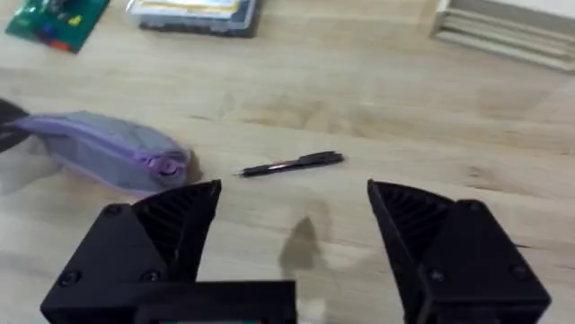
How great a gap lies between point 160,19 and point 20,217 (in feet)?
1.130

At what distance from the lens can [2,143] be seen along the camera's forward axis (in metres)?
0.393

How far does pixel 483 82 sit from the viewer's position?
421 millimetres

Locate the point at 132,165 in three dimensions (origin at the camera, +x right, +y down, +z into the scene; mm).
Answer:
(-180, 9, 373)

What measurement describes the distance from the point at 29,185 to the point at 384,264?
498 millimetres

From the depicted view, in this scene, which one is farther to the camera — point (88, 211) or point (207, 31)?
point (207, 31)

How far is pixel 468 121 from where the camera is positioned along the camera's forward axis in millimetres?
408

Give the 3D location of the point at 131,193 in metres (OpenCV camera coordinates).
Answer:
(-0.212, 0.049, 0.436)

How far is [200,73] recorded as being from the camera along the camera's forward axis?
1.600 feet

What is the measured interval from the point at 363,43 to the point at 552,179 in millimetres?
284

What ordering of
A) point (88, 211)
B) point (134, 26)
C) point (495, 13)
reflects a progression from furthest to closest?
1. point (134, 26)
2. point (88, 211)
3. point (495, 13)

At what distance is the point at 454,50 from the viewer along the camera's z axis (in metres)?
0.441

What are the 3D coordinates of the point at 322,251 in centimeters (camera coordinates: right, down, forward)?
(3.6, 11.1, 38.6)

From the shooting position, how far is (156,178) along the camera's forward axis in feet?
1.283

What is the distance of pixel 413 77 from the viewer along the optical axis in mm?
437

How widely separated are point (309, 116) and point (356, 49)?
12.0 cm

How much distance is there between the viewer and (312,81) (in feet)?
1.499

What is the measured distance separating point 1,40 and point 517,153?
812 mm

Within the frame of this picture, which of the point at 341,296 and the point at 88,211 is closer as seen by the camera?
the point at 341,296

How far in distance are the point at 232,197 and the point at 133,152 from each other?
12.8cm

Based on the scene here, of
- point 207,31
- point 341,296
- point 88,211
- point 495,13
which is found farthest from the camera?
point 207,31

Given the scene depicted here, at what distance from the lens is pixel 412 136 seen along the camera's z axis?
41.2 cm
